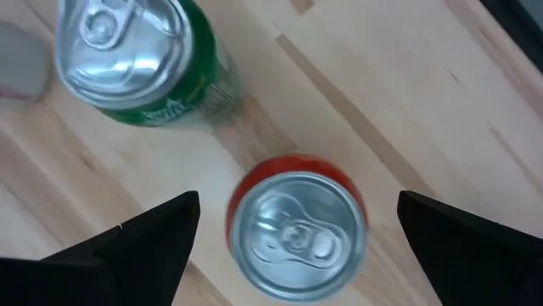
Prompt: If you cropped rows off the bottom of the photo one at a time, which of the green can located at (137, 63) or the red strawberry can located at (297, 224) would disappear first?
Response: The red strawberry can.

Prompt: Which of the image's two halves, right or left, should you print if you want the green can located at (137, 63) out of the print?
Response: Right.

Prompt: A caption banner slides in from one edge of the photo. From which edge, bottom or top, must it come to cover the green can located at (137, 63) before the red strawberry can located at (297, 224)?
Response: Top.

Prompt: If this image were projected onto a thin translucent screen, which side of the red strawberry can located at (297, 224) would the green can located at (137, 63) seem to be on, right or left, to someone standing beside the projector?
Response: Left.

